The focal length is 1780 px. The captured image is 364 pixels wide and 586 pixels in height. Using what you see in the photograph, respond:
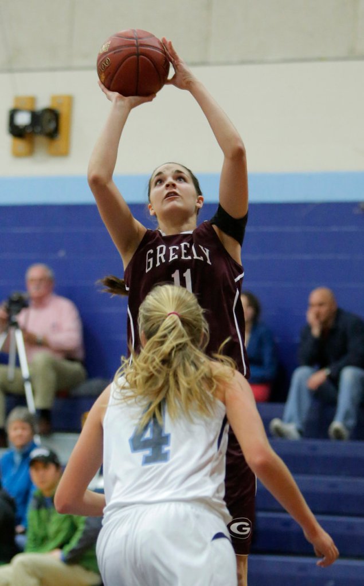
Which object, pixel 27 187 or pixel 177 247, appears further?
pixel 27 187

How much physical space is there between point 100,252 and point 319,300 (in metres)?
3.38

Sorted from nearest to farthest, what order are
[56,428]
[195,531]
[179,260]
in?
[195,531], [179,260], [56,428]

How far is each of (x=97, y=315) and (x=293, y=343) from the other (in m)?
2.19

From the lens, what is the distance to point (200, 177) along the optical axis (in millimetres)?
17375

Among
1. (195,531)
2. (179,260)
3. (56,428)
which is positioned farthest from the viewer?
(56,428)

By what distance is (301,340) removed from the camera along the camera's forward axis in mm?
15766

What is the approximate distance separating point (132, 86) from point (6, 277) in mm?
11284

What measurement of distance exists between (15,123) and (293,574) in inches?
306

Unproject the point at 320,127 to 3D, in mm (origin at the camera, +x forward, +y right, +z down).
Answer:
(17016, 1328, -1583)

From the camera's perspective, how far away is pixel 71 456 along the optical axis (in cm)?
548

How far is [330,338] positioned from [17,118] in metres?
4.66

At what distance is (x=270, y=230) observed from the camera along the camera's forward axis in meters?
17.3

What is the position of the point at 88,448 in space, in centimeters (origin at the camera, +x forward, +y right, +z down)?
(549, -29, 48)

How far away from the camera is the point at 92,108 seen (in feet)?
59.7

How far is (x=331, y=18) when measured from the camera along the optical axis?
1705 centimetres

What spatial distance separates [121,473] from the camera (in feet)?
17.3

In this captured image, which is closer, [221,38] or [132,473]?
[132,473]

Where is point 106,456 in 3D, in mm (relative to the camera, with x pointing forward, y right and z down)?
(5398, -228, 499)

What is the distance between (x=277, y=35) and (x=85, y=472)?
12.2 m

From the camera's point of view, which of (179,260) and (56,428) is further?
(56,428)

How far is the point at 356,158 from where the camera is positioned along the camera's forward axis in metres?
16.8

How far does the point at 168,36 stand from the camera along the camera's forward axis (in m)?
17.7
